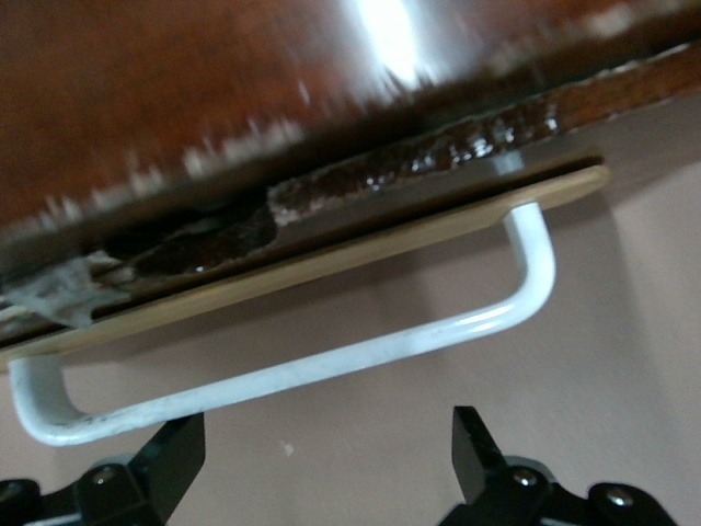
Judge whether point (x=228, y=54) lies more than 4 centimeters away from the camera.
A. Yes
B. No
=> A.
